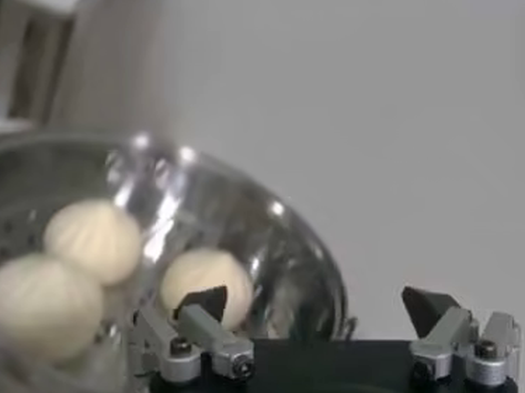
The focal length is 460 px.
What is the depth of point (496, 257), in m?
0.45
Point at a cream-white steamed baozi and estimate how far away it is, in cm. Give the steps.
Position in the image: (91, 232)
Endpoints: (57, 214), (138, 261)
Apparent size = sqrt((138 - 57)^2 + (261 - 214)^2) = 94 px
Physical size ≈ 7.3 cm
Distance from the camera = focal length * physical size / apparent size = 460 * 7.3 / 94 = 35.7 cm
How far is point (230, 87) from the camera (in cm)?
86.4
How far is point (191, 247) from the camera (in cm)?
45.1
